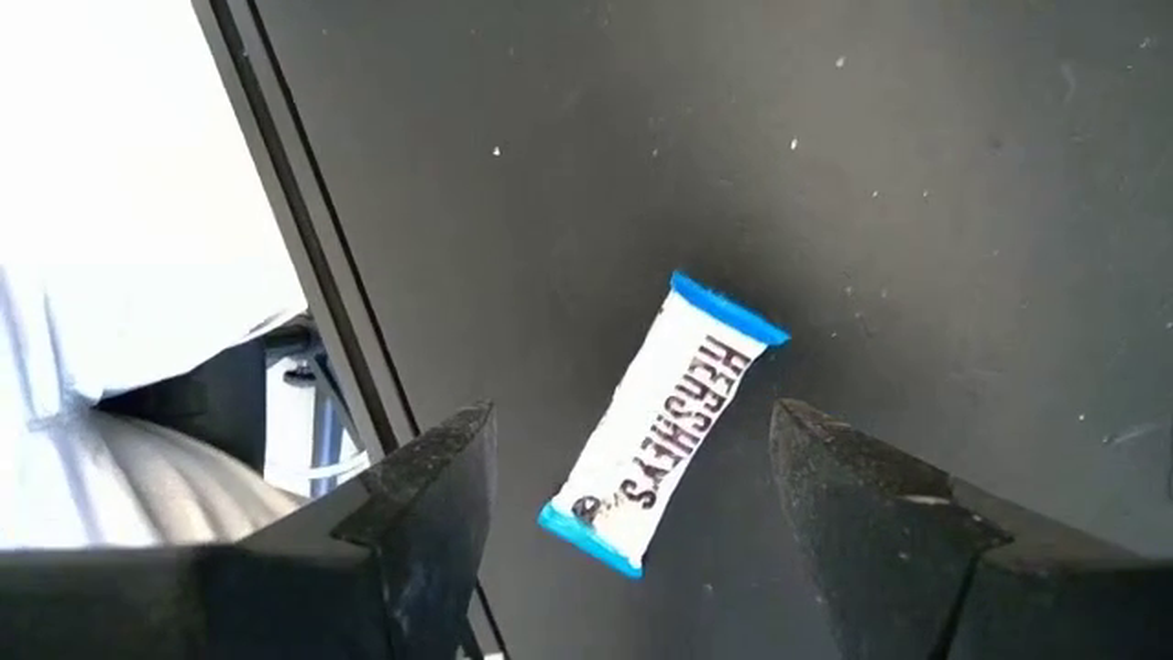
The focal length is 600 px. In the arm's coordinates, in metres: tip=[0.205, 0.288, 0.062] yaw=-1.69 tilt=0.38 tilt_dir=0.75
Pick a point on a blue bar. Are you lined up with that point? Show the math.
Blue bar: at (664, 422)
Spot straight below the gripper: (679, 378)
Gap right in the image: about -0.004 m
Gap up in the image: about -0.012 m
Image right, in the arm's axes = (cos(yaw), sin(yaw)) = (cos(-1.69), sin(-1.69)) = (-0.119, -0.993)
Image up, in the arm's axes = (-sin(yaw), cos(yaw)) = (0.993, -0.119)
Move = gap right * image right + gap up * image up = -0.004 * (-0.119, -0.993) + (-0.012) * (0.993, -0.119) = (-0.011, 0.005) m
Target = tip + move = (0.205, 0.288) + (-0.011, 0.005) = (0.194, 0.293) m
Length of the move = sqrt((-0.011)^2 + 0.005^2) = 0.012 m
Lined up (within 0.02 m)? 0.012 < 0.02, so yes
